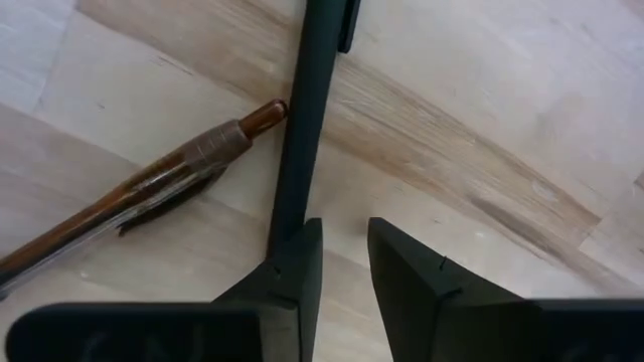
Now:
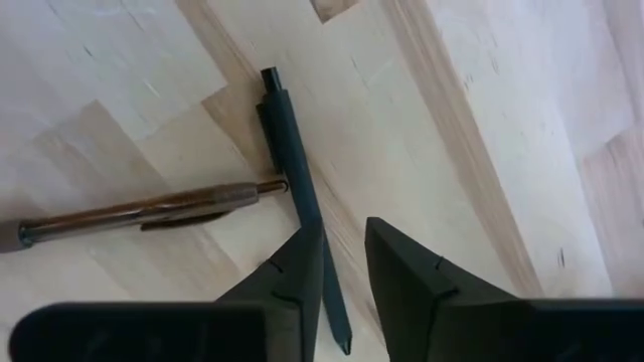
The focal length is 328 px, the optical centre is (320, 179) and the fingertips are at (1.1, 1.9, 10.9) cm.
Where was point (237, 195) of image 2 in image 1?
[217, 147]
